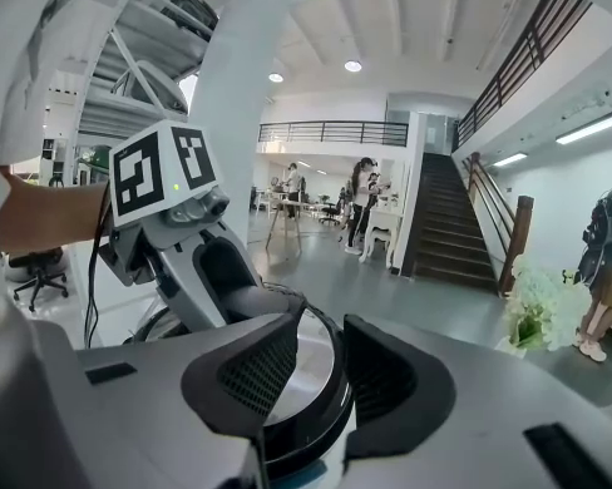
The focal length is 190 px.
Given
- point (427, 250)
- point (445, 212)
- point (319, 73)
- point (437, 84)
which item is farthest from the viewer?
point (319, 73)

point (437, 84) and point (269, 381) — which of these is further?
point (437, 84)

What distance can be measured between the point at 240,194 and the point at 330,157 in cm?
613.1

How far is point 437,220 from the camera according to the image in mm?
2782

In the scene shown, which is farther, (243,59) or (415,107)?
(415,107)

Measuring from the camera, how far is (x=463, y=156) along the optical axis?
354.0 centimetres

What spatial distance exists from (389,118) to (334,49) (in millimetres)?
3135

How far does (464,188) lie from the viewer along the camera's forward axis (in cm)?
328.8

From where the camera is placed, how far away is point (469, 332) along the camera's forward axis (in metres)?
1.203

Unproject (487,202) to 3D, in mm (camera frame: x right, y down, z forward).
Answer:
(3194, -660, 2460)

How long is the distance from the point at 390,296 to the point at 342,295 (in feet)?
1.637

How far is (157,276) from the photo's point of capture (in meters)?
0.136

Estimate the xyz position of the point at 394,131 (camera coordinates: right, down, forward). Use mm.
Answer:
(2892, -3703, 5167)

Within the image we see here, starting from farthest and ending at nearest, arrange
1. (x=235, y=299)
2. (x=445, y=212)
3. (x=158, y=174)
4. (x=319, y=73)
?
(x=319, y=73)
(x=445, y=212)
(x=235, y=299)
(x=158, y=174)

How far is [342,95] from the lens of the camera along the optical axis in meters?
5.528

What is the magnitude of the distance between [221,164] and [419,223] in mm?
2166

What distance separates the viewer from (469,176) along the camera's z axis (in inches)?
122.51

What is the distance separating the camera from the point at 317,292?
6.050ft

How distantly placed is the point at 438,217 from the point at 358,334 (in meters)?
3.565

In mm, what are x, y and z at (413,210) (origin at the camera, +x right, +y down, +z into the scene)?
(1287, -396, 2044)

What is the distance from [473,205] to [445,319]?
3.077m

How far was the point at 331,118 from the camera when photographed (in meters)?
5.886

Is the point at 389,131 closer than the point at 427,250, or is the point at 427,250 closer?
the point at 427,250
